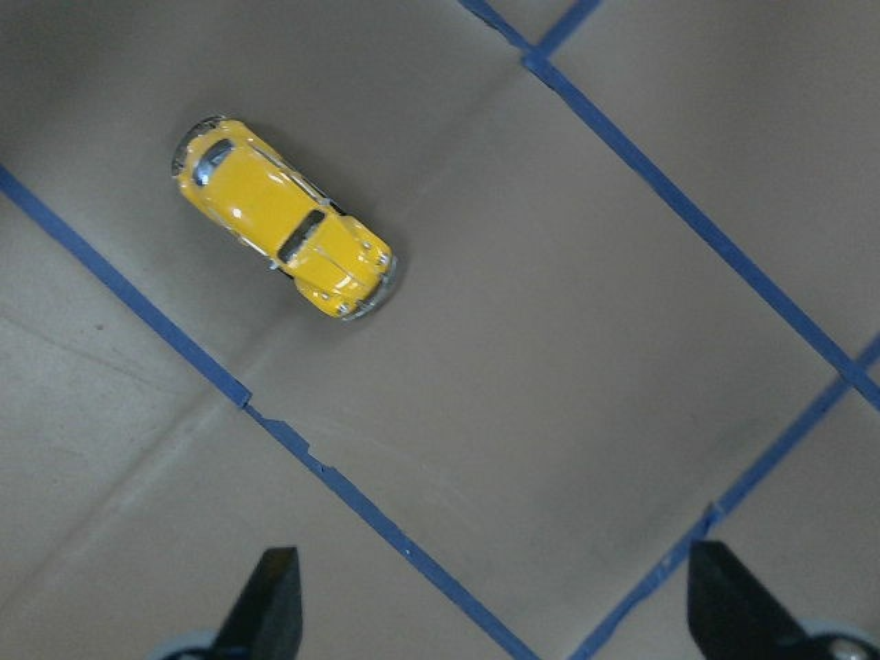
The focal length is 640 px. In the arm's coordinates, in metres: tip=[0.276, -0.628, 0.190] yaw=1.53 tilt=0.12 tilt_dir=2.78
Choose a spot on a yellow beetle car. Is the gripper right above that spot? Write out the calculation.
Yellow beetle car: pixel (234, 178)
Going straight down, the gripper lands at: (453, 437)
Offset right in the picture ~ -0.104 m
Offset up in the picture ~ 0.135 m
Picture right, in the arm's axes = (cos(yaw), sin(yaw)) = (cos(1.53), sin(1.53)) = (0.041, 0.999)
Picture up, in the arm's axes = (-sin(yaw), cos(yaw)) = (-0.999, 0.041)
Move = offset right * picture right + offset up * picture up = -0.104 * (0.041, 0.999) + 0.135 * (-0.999, 0.041) = (-0.139, -0.098) m
Target = tip + move = (0.276, -0.628) + (-0.139, -0.098) = (0.137, -0.726) m
Length of the move = sqrt((-0.139)**2 + (-0.098)**2) = 0.170 m
Lined up (within 0.02 m)? 0.170 >= 0.02, so no
